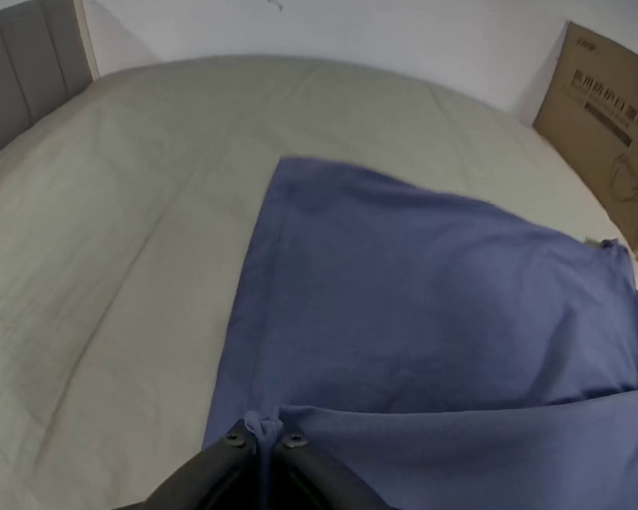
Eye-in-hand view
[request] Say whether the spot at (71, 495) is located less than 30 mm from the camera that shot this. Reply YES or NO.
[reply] NO.
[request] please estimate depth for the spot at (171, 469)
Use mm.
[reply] The spot at (171, 469) appears at a camera distance of 92 mm.
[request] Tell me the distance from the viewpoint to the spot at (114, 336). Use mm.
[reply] From where the picture was taken, the spot at (114, 336) is about 129 mm away.
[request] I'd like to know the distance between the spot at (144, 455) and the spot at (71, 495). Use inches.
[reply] The actual distance between the spot at (144, 455) and the spot at (71, 495) is close to 2.2 in.
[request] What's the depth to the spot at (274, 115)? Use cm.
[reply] The depth of the spot at (274, 115) is 34.1 cm.
